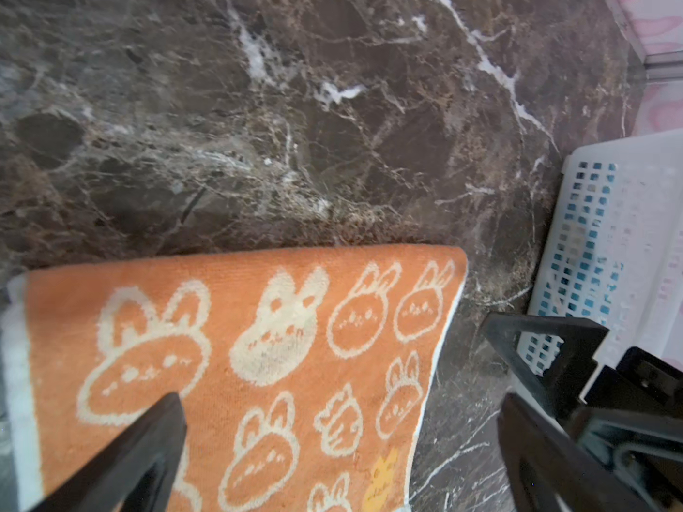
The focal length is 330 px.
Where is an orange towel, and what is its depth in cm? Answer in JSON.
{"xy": [293, 342], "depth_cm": 17.9}
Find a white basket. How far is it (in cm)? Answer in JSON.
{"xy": [642, 187], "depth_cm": 29.4}
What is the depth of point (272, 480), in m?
0.195
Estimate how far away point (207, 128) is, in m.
0.136
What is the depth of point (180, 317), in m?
0.133
